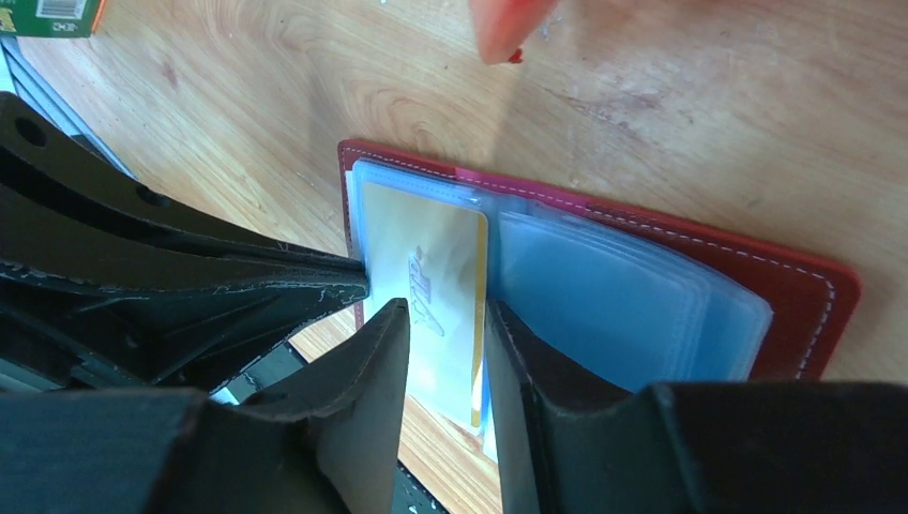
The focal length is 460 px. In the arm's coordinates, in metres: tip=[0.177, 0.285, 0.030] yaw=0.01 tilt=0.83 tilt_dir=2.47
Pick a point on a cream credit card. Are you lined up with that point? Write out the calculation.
Cream credit card: pixel (424, 241)
Going straight down, the gripper lands at: (448, 300)
Gap right in the image ≈ -0.010 m
Gap up in the image ≈ 0.019 m
Image right, in the arm's axes = (cos(yaw), sin(yaw)) = (cos(0.01), sin(0.01)) = (1.000, 0.010)
Image up, in the arm's axes = (-sin(yaw), cos(yaw)) = (-0.010, 1.000)
Move = gap right × image right + gap up × image up = -0.010 × (1.000, 0.010) + 0.019 × (-0.010, 1.000) = (-0.010, 0.019) m
Target = tip + move = (0.177, 0.285) + (-0.010, 0.019) = (0.167, 0.304) m
Length of the move = √((-0.010)² + 0.019²) = 0.021 m
Lined up (within 0.02 m)? 0.021 ≥ 0.02, so no
